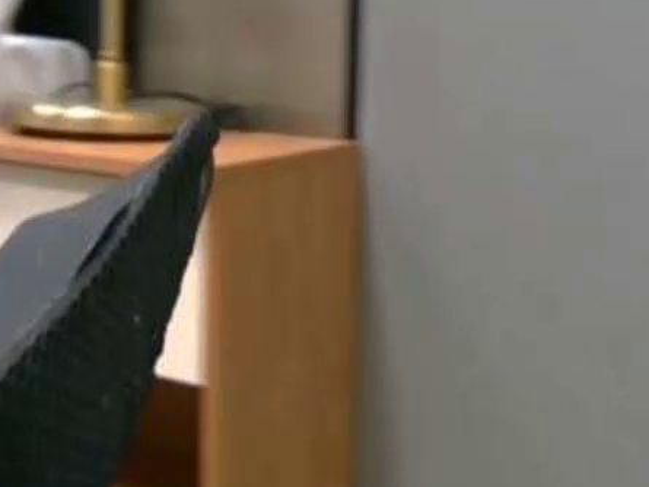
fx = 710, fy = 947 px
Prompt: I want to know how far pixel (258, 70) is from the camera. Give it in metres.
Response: 1.009m.

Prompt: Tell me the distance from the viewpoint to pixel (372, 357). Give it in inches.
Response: It's roughly 38.2in from the lens.

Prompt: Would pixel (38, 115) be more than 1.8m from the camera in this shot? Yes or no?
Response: No

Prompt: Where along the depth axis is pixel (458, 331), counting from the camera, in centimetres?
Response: It's roughly 90.3cm from the lens.

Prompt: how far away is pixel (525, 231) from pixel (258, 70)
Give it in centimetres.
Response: Just about 40.7cm.

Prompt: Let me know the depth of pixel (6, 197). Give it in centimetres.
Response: Maybe 80.1cm.

